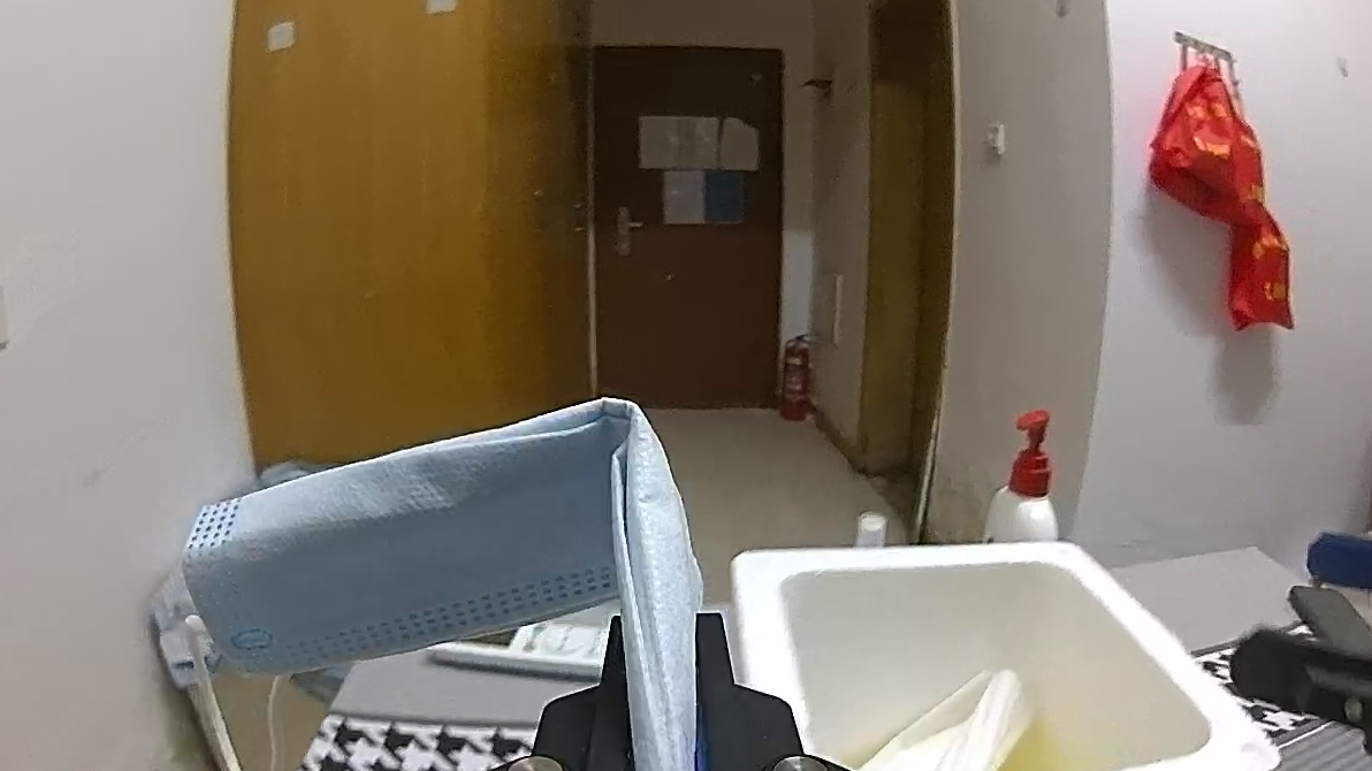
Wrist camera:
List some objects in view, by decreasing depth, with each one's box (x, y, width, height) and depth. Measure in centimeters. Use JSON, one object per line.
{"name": "red fire extinguisher", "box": [779, 336, 34, 85], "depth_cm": 385.3}
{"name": "brown door", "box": [593, 46, 190, 363], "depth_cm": 382.2}
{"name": "red plastic bag", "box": [1150, 60, 144, 269], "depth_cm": 104.1}
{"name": "white power strip", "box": [428, 621, 181, 59], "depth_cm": 49.4}
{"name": "white pump bottle", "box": [985, 410, 75, 133], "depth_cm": 40.9}

